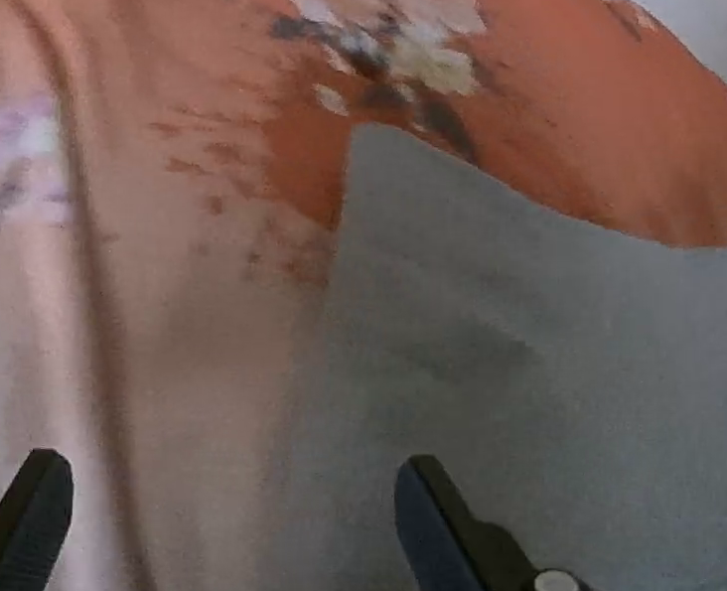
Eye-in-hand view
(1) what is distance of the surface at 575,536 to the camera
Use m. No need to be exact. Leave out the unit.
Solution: 0.19
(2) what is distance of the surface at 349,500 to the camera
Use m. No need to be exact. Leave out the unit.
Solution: 0.17
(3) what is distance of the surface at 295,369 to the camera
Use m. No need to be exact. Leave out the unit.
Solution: 0.20
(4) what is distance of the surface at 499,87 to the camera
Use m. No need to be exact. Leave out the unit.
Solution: 0.38
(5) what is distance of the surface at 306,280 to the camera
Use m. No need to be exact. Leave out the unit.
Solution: 0.23
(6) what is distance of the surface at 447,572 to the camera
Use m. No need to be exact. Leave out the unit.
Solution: 0.09
